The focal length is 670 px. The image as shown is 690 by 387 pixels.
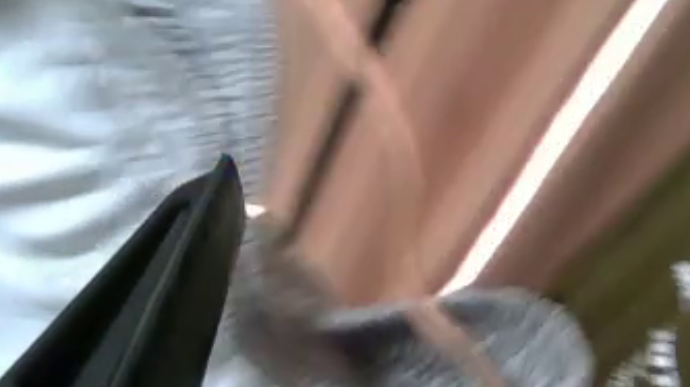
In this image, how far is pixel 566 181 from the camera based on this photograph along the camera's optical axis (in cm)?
69.4

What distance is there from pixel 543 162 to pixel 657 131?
0.416 ft

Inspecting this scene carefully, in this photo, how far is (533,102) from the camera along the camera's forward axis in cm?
68.8

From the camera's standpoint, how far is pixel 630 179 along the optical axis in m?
0.654

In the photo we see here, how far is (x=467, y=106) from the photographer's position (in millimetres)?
748

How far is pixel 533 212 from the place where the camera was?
2.411 ft

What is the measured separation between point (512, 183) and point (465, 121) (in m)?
0.089

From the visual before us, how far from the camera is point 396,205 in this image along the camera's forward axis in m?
0.922

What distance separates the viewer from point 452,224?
0.845m

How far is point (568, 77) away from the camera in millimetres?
651

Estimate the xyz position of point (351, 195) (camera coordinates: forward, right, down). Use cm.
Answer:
(100.8, 1.4, 0.4)

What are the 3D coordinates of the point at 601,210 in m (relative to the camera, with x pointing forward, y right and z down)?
(0.682, 0.273, 0.017)

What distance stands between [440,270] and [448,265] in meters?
0.021

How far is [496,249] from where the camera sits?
796 mm

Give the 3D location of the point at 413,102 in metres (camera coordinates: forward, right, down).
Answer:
(0.827, 0.087, -0.111)

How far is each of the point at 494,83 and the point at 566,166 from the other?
0.383ft

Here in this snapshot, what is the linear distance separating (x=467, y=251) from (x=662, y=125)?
0.307 meters

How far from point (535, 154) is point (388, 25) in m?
0.278
